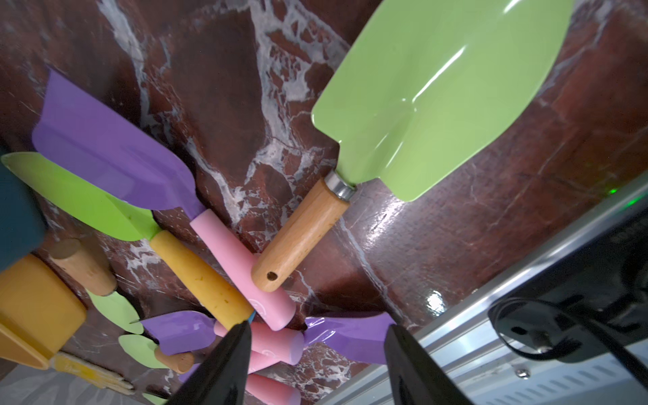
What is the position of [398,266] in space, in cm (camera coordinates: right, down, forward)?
(5.9, 4.2, 16.5)

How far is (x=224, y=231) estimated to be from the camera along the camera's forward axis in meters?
0.168

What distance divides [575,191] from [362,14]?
13.2cm

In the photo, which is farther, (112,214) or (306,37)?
(112,214)

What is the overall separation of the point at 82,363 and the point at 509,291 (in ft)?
2.491

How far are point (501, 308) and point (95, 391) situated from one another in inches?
38.01

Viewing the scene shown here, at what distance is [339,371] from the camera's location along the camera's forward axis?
26.7cm

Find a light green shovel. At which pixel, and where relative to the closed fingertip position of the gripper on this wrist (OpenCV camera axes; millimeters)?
(438, 98), offset (54, -94, 6)

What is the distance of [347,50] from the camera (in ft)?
0.341

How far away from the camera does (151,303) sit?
0.917ft

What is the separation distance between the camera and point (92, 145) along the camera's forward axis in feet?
0.464

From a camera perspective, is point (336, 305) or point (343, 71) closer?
point (343, 71)

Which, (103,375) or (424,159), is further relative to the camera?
(103,375)

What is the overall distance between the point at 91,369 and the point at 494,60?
0.787 metres

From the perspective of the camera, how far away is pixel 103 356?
44.8 cm

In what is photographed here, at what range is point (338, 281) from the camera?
0.187 m

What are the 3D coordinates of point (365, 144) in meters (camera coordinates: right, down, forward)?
(0.025, -0.029, 0.117)

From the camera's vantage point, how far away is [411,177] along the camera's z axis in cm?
12.2
